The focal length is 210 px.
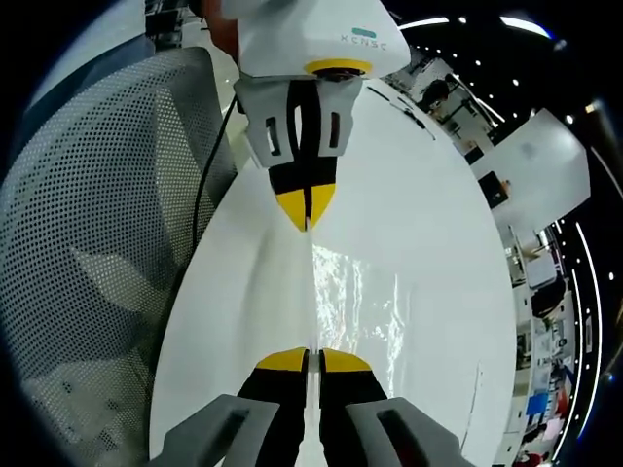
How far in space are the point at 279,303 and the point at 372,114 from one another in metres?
0.618

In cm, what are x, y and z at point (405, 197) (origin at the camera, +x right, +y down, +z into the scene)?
(18.8, -10.3, 37.8)

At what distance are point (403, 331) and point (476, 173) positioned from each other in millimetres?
2518

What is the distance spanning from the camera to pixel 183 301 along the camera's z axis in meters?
0.153

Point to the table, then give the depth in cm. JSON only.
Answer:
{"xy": [428, 195], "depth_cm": 44.5}

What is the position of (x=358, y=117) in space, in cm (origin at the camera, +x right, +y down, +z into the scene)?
(12.3, -35.0, 46.0)

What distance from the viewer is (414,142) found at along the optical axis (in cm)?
58.7

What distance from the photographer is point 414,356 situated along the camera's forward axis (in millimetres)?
236

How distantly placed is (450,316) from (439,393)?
0.480ft

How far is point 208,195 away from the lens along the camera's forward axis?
20.8 cm

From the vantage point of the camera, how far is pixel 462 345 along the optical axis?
0.298 metres

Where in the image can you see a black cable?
[197,205]

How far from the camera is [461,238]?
456 mm

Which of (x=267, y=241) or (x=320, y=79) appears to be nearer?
(x=320, y=79)

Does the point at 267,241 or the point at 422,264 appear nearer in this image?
the point at 267,241

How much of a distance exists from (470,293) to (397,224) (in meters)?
0.285

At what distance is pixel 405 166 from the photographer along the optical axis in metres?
0.446

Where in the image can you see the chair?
[89,243]

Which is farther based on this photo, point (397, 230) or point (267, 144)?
point (397, 230)

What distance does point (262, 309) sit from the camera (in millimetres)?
183
